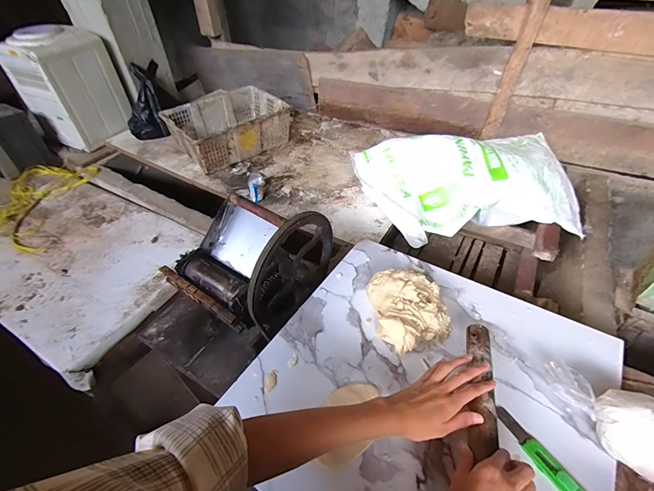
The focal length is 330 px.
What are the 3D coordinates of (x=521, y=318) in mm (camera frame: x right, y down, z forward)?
(344, 129, 587)

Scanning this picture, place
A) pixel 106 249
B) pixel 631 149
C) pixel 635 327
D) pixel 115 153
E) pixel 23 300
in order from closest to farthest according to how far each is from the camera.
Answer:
pixel 635 327 < pixel 23 300 < pixel 106 249 < pixel 631 149 < pixel 115 153

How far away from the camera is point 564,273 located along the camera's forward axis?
1.065m

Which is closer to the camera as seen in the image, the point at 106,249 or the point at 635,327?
the point at 635,327

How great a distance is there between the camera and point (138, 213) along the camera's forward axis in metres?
1.239

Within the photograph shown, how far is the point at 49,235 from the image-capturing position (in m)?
1.148

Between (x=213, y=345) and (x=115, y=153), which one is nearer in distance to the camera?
(x=213, y=345)

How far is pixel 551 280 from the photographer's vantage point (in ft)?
3.636

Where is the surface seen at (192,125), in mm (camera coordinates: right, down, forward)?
(-627, -555, 1519)

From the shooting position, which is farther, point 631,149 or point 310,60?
point 310,60

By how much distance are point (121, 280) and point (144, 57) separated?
1.205 m

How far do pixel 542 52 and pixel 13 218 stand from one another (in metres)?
2.042

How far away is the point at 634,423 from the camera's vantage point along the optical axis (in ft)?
1.344

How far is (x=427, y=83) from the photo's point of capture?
4.719 ft

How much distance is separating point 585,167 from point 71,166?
2259mm

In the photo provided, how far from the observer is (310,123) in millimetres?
1658

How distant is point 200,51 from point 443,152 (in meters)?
1.636

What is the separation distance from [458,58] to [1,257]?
1800mm

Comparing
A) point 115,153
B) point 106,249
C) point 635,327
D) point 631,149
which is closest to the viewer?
point 635,327

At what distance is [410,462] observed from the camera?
0.437 metres

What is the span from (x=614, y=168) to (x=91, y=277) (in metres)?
1.946

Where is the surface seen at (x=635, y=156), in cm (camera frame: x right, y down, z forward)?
(117.9, -34.0, 128.4)

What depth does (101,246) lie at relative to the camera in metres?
1.109
